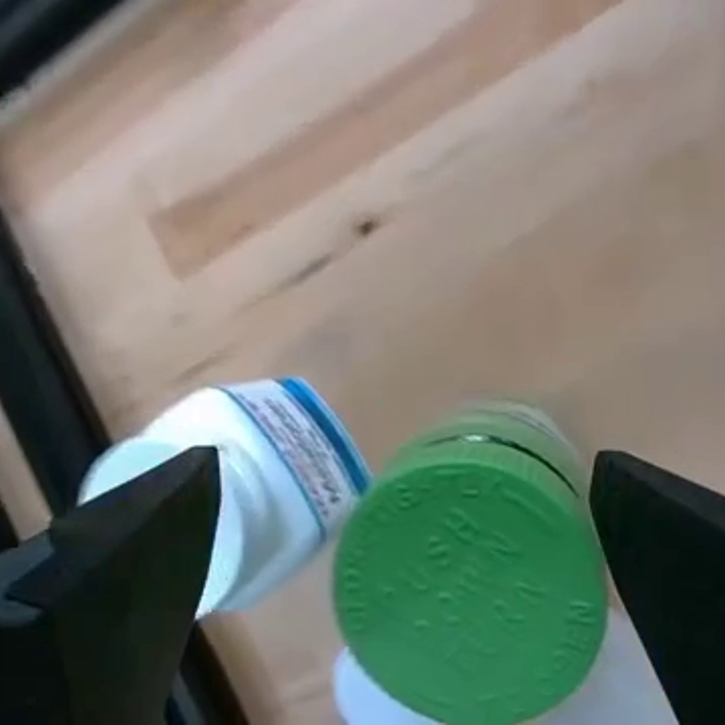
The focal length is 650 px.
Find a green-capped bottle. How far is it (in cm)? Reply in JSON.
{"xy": [468, 574], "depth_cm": 10.2}
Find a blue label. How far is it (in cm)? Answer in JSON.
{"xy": [305, 448], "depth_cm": 17.0}
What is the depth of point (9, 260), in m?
0.229
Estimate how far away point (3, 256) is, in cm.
22.7
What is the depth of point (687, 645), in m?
0.082
